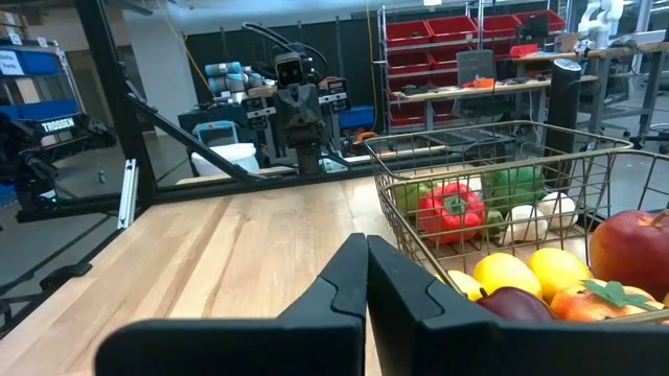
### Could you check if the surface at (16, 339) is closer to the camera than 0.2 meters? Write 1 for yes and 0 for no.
0

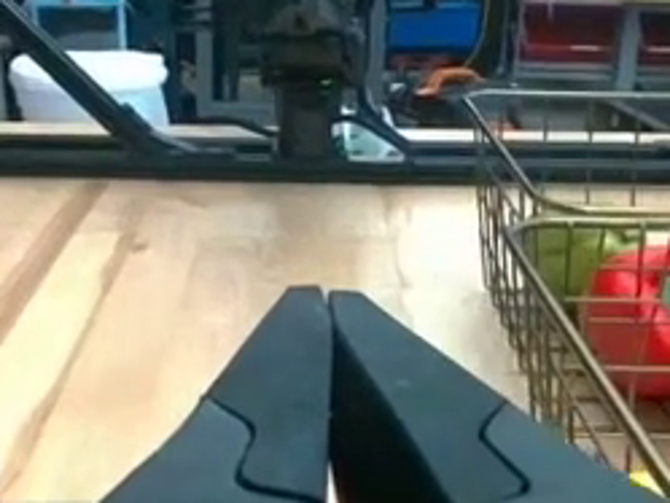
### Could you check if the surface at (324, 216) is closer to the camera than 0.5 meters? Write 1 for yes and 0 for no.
0

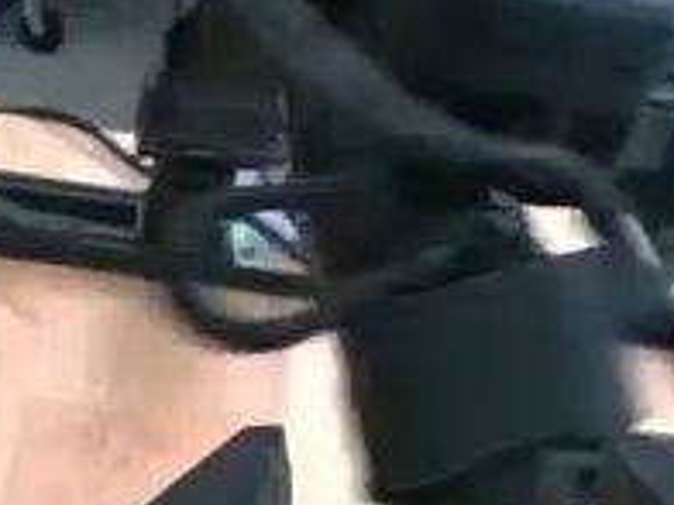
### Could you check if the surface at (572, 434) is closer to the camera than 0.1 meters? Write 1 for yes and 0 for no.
0

